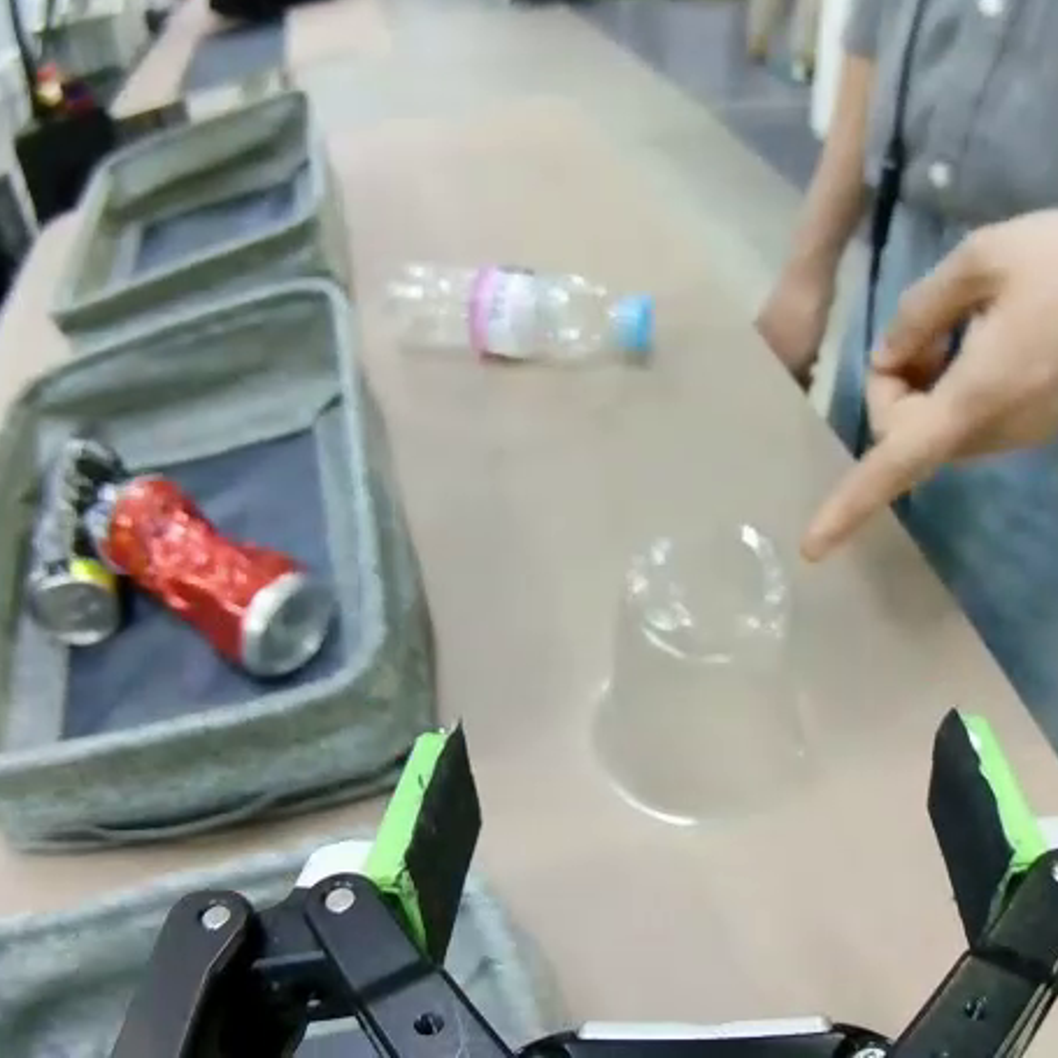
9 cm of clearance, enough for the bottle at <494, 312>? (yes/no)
Yes.
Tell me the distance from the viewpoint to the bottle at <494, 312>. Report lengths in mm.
Approx. 507 mm.
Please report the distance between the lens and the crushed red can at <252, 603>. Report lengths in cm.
Approx. 33.8 cm.
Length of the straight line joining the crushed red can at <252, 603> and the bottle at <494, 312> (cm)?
Approx. 24.6 cm.
